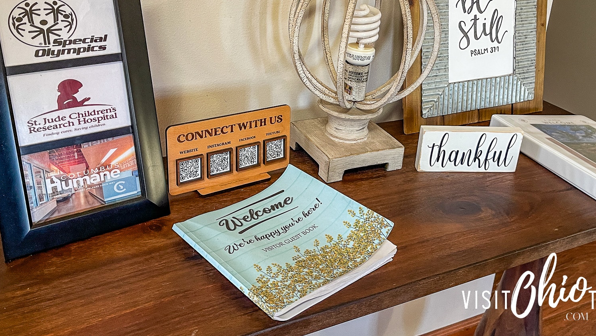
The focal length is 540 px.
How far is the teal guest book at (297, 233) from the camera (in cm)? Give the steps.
Edges: (173, 226), (394, 253)
Actual size ≈ 29.2 cm
Size in the image = sqrt((394 - 173)^2 + (253 - 226)^2) = 223 px
Distance from the camera = focal length * actual size / size in the image = 540 * 29.2 / 223 = 70.7 cm
